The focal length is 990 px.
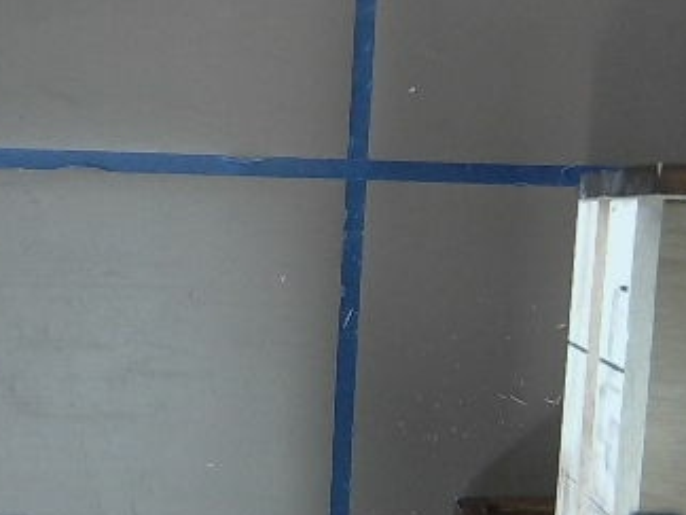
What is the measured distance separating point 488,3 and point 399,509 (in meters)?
0.252

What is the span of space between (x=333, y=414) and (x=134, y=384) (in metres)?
0.101

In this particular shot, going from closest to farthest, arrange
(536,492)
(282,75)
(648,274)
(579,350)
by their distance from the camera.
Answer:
(648,274) < (579,350) < (282,75) < (536,492)

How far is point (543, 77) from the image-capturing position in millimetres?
481

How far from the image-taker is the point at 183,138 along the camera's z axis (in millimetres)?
473

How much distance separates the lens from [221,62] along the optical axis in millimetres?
470

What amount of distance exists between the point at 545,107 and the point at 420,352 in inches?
5.21

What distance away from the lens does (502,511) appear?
489 mm

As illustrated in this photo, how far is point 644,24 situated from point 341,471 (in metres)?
0.260

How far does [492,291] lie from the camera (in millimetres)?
493

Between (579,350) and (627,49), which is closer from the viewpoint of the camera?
(579,350)

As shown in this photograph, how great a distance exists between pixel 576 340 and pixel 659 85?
0.546 ft

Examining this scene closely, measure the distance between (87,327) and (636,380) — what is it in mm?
270

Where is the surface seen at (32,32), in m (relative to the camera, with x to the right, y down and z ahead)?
(-0.147, -0.107, 0.462)

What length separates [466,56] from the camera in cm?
47.7

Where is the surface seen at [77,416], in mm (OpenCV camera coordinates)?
(-134, 80, 488)

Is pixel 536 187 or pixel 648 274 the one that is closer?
pixel 648 274

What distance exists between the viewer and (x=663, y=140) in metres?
0.488

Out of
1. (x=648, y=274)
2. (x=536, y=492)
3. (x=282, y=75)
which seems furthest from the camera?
(x=536, y=492)

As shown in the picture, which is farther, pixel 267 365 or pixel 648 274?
pixel 267 365

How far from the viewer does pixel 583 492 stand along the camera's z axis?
362 mm

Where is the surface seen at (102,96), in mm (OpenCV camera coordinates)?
(-115, -77, 468)

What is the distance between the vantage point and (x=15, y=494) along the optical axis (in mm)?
492
